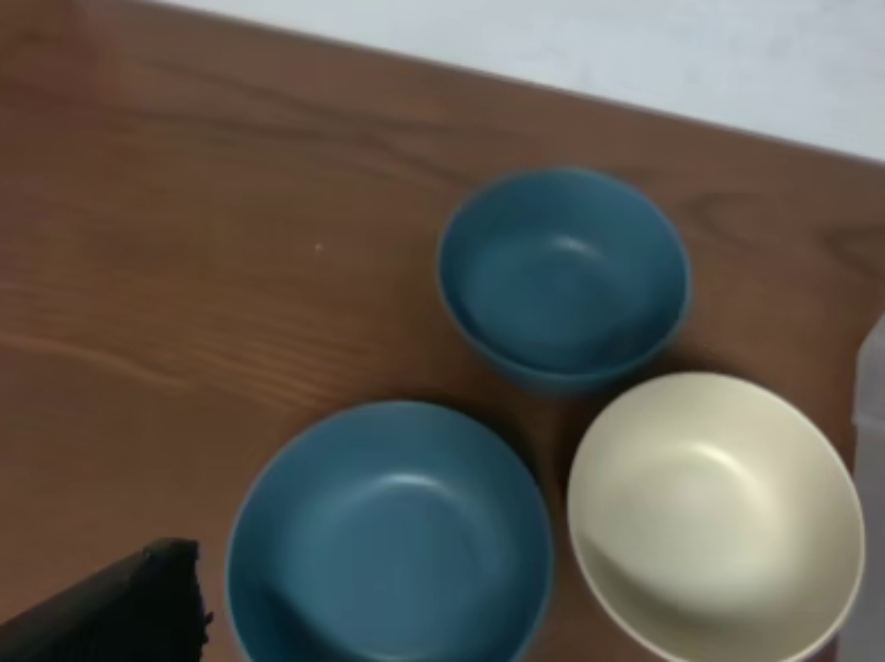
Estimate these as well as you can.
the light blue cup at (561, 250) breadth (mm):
160
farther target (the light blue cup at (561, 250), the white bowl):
light blue cup
